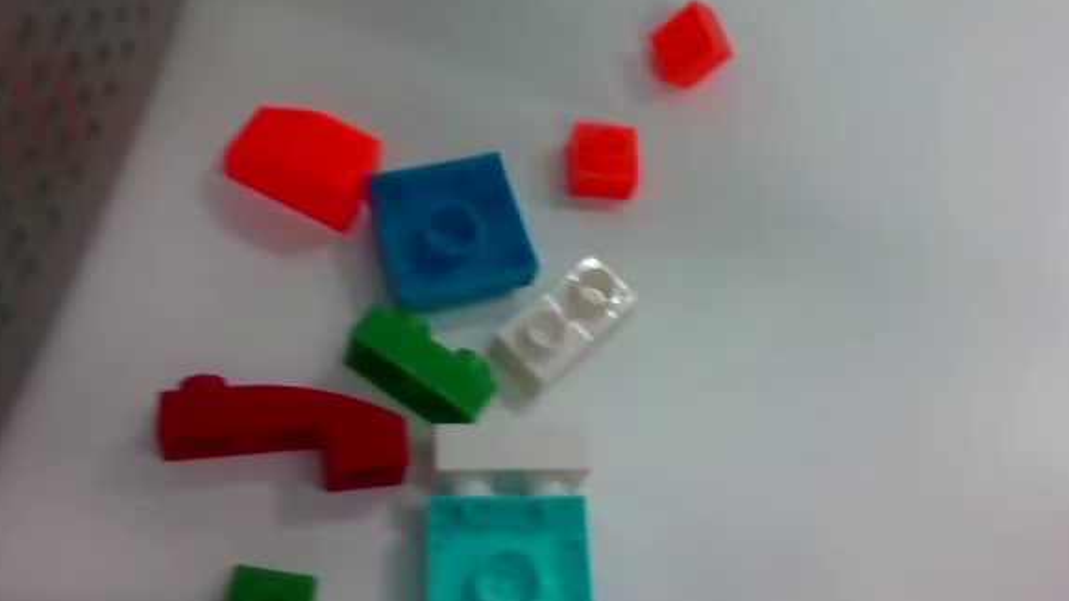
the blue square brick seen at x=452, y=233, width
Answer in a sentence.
In reality, the blue square brick seen at x=452, y=233 is 3.3 cm wide.
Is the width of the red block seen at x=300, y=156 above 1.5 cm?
yes
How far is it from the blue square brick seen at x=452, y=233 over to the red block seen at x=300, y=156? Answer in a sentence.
In the real scene, the blue square brick seen at x=452, y=233 and the red block seen at x=300, y=156 are separated by 3.8 cm, point to point.
